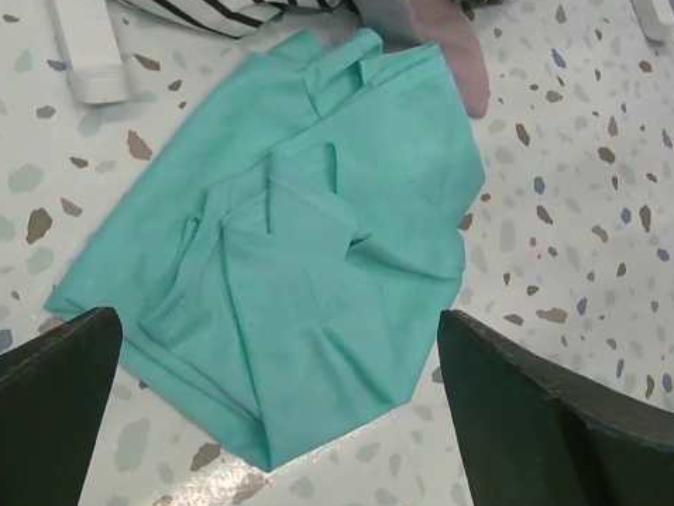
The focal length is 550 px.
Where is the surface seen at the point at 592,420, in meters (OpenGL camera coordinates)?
(0.035, -0.023, -0.078)

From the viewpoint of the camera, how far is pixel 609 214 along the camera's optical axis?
0.49 metres

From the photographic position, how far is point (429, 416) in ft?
1.22

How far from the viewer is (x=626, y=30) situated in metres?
0.57

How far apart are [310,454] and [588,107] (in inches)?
15.78

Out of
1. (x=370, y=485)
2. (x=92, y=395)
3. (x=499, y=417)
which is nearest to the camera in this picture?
(x=499, y=417)

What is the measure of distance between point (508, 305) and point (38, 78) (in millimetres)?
353

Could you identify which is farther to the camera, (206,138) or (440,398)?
(440,398)

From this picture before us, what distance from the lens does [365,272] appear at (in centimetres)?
35.5

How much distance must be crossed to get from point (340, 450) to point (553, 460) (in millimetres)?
271

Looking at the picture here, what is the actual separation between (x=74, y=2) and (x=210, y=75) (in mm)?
91

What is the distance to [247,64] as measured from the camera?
13.88 inches

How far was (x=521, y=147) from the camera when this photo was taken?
46.5 cm

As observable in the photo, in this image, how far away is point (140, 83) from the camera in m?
0.34

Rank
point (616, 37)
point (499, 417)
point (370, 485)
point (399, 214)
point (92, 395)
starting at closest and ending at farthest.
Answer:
point (499, 417) → point (92, 395) → point (370, 485) → point (399, 214) → point (616, 37)

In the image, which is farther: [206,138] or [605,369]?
[605,369]

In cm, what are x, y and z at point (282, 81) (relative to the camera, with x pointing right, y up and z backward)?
(-3.6, 11.4, -35.7)

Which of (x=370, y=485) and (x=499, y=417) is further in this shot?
(x=370, y=485)

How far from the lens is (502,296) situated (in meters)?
0.42

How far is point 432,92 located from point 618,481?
0.34 m

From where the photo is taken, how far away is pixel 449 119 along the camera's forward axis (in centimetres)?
38.3

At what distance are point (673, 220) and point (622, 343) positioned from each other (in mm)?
149

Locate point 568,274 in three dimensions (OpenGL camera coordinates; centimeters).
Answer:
(18.7, -1.7, -45.4)
